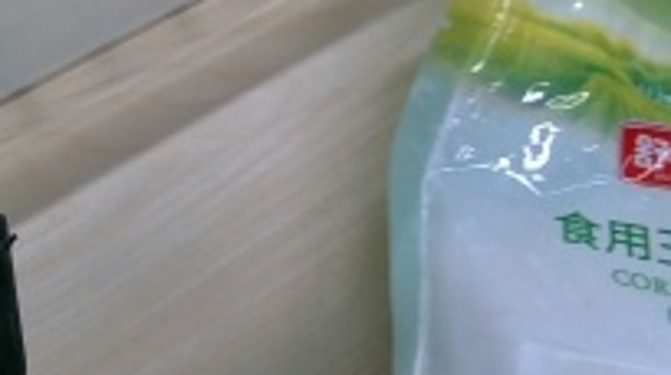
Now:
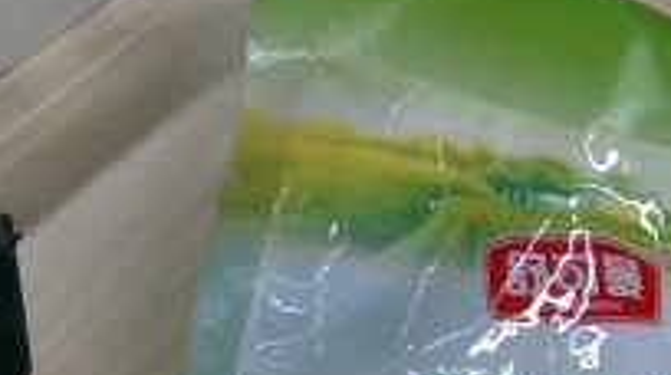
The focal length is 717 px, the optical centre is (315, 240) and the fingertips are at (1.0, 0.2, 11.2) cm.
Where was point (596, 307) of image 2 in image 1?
out of view
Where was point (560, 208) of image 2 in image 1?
out of view
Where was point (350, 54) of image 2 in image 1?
out of view
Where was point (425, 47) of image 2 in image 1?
out of view
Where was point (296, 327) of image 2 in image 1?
[471, 154]
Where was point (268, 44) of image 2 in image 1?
out of view
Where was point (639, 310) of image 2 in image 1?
out of view
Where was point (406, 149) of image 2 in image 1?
[570, 30]
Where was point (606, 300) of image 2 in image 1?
out of view
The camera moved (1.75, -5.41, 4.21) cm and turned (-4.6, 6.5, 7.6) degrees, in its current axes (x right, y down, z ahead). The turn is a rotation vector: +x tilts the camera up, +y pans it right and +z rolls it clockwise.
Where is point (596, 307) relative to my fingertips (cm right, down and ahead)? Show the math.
In image 1: out of view, so can't triangulate
Depth by eye ≈ 14.3 cm
Right of the camera = (x − centre x) × depth ÷ focal length = (596 − 315) × 14.3 ÷ 717 = 5.6 cm
Down from the camera = (y − centre y) × depth ÷ focal length = (307 − 240) × 14.3 ÷ 717 = 1.3 cm
From the fingertips = (right, down, depth) − fingertips = (5.6, 1.3, 14.3) − (1.0, 0.2, 11.2) = (4.6, 1.1, 3.1) cm
Would closing now pinch that exact spot? no
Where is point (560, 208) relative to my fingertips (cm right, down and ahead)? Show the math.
In image 1: out of view, so can't triangulate
Depth by eye ≈ 14.5 cm
Right of the camera = (x − centre x) × depth ÷ focal length = (560 − 315) × 14.5 ÷ 717 = 5.0 cm
Down from the camera = (y − centre y) × depth ÷ focal length = (208 − 240) × 14.5 ÷ 717 = -0.6 cm
From the fingertips = (right, down, depth) − fingertips = (5.0, -0.6, 14.5) − (1.0, 0.2, 11.2) = (4.0, -0.8, 3.3) cm
Would closing now pinch that exact spot? no
